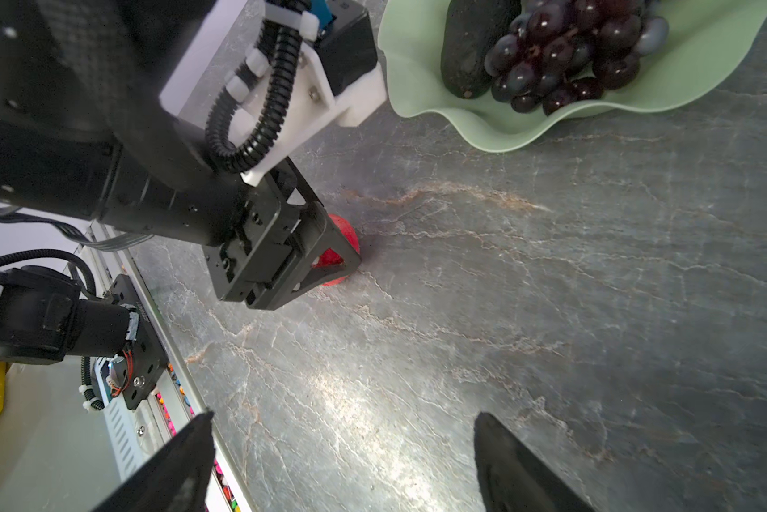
I want to know the distance between the gripper fingertips and the avocado. Answer in cm. roughly 26.2cm
By how much should the gripper move forward to bring its tips level with the fruit bowl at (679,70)? Answer in cm. roughly 10.7cm
Up-down offset from the TCP line to the fruit bowl, per the wrist camera? Answer in cm. up 9.9cm
Relative to my fingertips, how far to the side is the fruit bowl? Answer in cm. right 16.7cm
